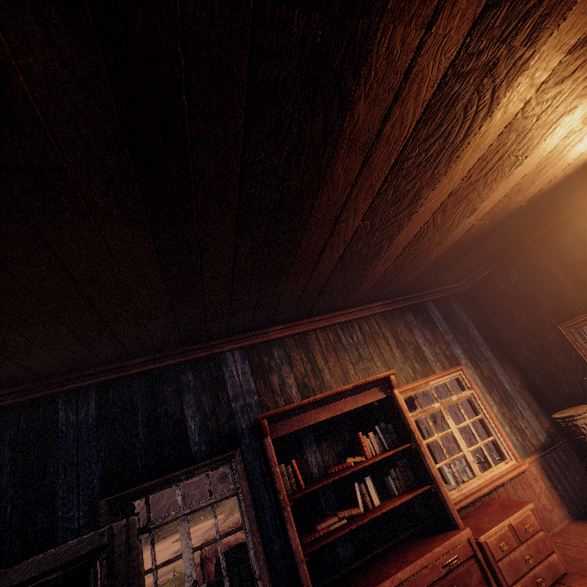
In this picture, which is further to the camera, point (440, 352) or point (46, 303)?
point (440, 352)

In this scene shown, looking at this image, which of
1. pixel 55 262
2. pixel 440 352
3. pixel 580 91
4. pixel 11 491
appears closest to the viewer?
pixel 55 262

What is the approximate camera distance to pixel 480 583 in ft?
10.3

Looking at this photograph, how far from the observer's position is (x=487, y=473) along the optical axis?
4.34 meters

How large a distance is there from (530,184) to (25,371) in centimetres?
629

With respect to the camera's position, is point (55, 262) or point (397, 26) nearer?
point (397, 26)

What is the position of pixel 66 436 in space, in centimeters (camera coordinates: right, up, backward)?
(-271, -170, -350)

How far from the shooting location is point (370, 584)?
118 inches

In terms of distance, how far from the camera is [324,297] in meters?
4.39

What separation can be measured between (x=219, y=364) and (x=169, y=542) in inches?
1004

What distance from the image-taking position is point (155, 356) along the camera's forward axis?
4.09 metres

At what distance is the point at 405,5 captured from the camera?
4.86 ft

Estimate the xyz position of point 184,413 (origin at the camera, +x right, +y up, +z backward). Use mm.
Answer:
(-1444, -1590, -3898)

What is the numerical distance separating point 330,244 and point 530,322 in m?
4.29

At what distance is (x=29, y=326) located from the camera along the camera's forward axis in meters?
2.66

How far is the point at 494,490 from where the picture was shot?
422 centimetres

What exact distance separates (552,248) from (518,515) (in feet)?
12.4

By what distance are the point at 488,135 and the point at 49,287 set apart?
3843 mm

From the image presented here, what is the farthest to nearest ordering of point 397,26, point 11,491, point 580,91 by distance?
point 11,491 → point 580,91 → point 397,26

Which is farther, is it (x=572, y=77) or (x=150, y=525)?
(x=150, y=525)

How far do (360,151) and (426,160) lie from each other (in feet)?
2.34

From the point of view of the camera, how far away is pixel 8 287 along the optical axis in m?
2.19

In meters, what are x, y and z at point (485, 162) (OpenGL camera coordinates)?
(1.86, 1.26, -2.84)
